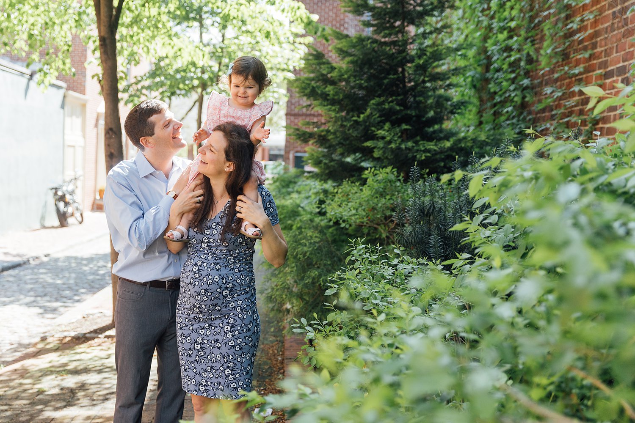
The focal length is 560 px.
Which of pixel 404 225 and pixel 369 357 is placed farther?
pixel 404 225

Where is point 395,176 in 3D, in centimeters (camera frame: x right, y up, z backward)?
(71, 32, -504)

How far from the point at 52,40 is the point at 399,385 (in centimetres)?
856

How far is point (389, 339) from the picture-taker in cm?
130

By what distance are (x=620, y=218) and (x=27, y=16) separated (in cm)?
842

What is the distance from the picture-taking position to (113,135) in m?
5.70

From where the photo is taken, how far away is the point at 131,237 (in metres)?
2.92

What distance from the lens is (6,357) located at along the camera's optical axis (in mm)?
5461

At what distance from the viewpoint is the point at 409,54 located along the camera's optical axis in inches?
229

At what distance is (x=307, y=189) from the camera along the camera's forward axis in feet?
23.8

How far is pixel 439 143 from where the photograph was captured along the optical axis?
215 inches

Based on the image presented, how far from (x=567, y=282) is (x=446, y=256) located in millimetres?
2822

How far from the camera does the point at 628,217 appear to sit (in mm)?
882

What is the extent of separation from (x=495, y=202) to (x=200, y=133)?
96.7 inches

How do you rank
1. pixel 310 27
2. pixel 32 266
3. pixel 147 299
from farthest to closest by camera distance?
1. pixel 32 266
2. pixel 310 27
3. pixel 147 299

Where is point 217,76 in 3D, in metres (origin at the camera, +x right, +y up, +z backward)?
(-2.05, 2.78, -11.43)

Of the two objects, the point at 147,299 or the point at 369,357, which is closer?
the point at 369,357

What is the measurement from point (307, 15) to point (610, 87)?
12.7ft

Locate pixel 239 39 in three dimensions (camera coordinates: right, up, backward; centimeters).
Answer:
(-160, 353, -1139)

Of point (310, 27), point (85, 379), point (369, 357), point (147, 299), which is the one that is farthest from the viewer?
point (310, 27)

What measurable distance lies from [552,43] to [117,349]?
492 cm

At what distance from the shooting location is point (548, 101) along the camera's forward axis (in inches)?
218

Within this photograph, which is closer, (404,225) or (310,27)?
(404,225)
